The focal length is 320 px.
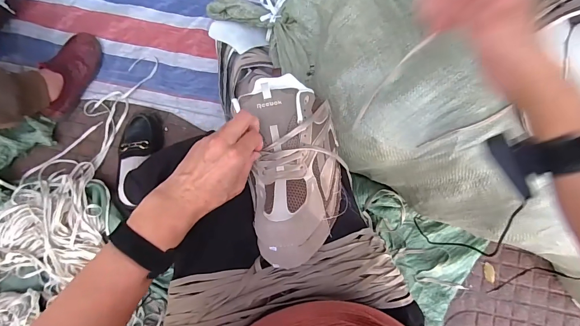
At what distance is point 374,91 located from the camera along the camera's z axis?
500 millimetres

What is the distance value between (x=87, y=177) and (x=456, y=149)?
0.82 meters

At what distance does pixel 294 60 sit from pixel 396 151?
26.2cm

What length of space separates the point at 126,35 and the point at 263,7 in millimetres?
441

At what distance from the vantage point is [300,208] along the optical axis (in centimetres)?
39.9

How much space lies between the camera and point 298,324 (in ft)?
1.10

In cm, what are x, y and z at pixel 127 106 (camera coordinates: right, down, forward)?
(-42.8, -14.8, 83.9)

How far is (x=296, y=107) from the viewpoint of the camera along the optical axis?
0.43 meters

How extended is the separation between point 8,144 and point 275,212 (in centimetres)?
79.3

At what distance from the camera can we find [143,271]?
0.31 meters

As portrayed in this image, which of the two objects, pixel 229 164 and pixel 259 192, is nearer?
pixel 229 164

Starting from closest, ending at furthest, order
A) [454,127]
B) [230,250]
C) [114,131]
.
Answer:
[230,250] < [454,127] < [114,131]

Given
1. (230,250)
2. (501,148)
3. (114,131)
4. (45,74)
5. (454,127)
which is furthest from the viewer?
(114,131)

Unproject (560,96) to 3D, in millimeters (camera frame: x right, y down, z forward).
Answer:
(228, -56, 268)

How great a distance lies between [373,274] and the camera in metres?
0.42

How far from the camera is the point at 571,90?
26.4cm

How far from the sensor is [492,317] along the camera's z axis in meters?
0.77

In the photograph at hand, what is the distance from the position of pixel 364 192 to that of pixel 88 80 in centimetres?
76.5

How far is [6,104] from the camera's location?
670 millimetres

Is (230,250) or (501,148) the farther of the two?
(230,250)

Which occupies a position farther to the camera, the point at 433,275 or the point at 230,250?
the point at 433,275

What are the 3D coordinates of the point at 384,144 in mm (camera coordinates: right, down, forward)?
(154, -31, 521)

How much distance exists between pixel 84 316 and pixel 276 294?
0.22 metres
